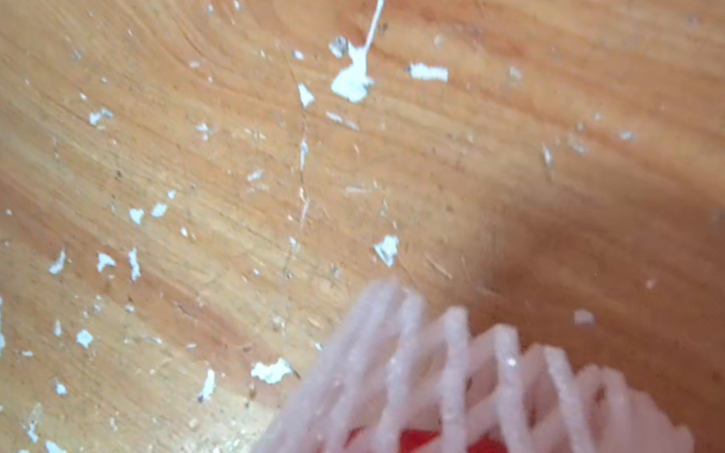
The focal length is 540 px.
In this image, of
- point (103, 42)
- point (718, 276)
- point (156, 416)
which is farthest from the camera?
point (103, 42)

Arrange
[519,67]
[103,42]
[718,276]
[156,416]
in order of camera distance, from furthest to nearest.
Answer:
[103,42], [156,416], [519,67], [718,276]

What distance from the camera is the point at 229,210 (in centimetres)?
15.9

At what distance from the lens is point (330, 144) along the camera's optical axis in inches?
5.90

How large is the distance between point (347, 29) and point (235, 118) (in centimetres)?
3.9

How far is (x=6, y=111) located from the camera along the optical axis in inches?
7.65

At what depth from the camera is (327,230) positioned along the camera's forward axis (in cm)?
14.7

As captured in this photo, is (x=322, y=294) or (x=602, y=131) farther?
(x=322, y=294)

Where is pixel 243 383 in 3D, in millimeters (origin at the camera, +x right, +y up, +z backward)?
(-32, -41, -150)

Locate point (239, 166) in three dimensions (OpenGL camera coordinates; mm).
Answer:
(-34, 15, -159)

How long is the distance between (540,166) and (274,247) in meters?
0.073

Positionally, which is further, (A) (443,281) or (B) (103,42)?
(B) (103,42)

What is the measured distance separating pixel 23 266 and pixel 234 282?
0.077 meters

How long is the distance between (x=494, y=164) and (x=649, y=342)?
0.053 meters

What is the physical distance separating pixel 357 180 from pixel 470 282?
0.039 m

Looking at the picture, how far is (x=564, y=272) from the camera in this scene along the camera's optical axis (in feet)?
0.404

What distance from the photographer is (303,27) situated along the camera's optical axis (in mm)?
157

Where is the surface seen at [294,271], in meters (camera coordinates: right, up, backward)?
(-0.018, -0.012, -0.149)

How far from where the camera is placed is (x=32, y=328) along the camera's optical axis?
0.180 metres

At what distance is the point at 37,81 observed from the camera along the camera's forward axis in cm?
19.1

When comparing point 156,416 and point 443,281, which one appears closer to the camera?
point 443,281

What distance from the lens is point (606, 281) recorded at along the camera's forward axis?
0.392ft

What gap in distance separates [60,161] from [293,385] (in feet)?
0.336
